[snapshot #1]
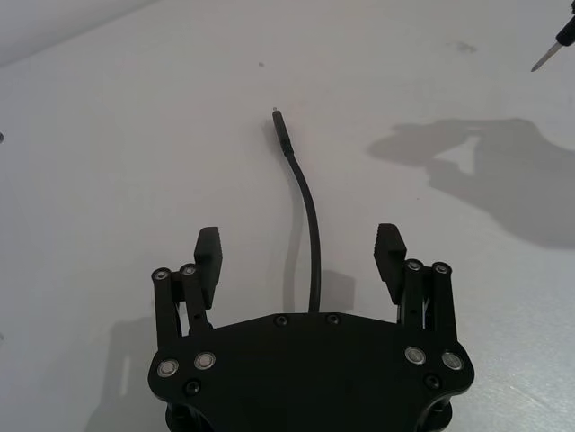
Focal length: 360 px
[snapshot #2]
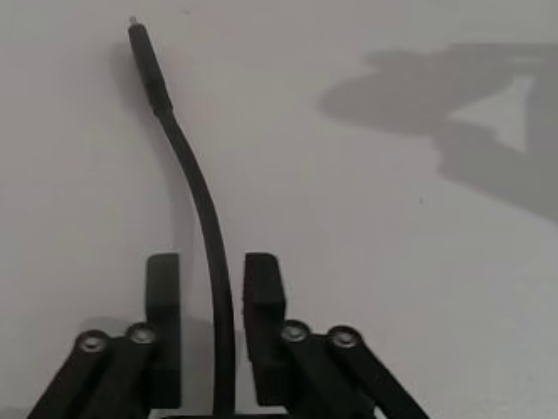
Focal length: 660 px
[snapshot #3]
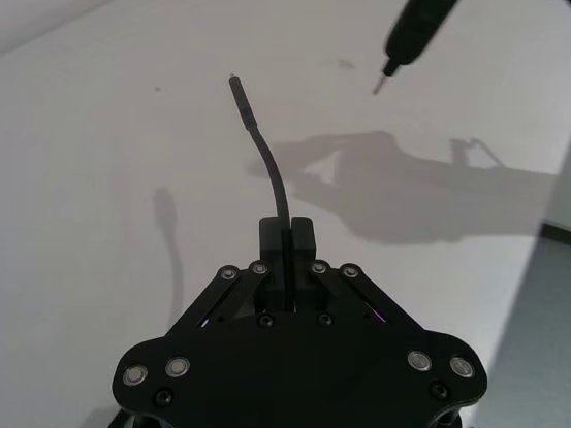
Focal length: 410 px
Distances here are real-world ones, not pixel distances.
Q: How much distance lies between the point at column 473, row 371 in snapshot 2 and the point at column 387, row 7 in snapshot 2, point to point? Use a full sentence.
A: A straight line from the point at column 473, row 371 in snapshot 2 to the point at column 387, row 7 in snapshot 2 would be 209 millimetres long.
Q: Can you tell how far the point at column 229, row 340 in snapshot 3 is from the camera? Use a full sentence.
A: The estimated depth of the point at column 229, row 340 in snapshot 3 from the camera is 105 millimetres.
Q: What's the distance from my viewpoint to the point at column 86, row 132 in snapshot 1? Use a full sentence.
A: Measured from the camera, the point at column 86, row 132 in snapshot 1 is 286 millimetres away.
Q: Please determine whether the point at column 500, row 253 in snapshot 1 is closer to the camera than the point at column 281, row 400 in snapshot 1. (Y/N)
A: N.
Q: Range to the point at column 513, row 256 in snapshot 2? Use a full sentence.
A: The point at column 513, row 256 in snapshot 2 appears at a camera distance of 242 millimetres.
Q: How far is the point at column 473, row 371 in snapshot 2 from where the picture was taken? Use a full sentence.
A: Measured from the camera, the point at column 473, row 371 in snapshot 2 is 201 millimetres away.
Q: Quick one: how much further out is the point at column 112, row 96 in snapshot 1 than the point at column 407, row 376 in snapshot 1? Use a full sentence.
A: Along the optical axis, the point at column 112, row 96 in snapshot 1 is offset behind the point at column 407, row 376 in snapshot 1 by 223 millimetres.
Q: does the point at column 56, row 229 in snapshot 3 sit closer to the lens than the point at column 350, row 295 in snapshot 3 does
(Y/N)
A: N.
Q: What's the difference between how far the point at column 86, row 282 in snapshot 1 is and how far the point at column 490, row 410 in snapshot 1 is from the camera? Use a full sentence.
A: The point at column 86, row 282 in snapshot 1 sits deeper in the scene than the point at column 490, row 410 in snapshot 1, by 53 millimetres.
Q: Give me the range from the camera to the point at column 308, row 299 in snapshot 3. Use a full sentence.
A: The camera sees the point at column 308, row 299 in snapshot 3 at a depth of 147 millimetres.
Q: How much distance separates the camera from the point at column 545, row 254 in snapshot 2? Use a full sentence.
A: Along the camera's viewing axis, the point at column 545, row 254 in snapshot 2 is 247 millimetres out.
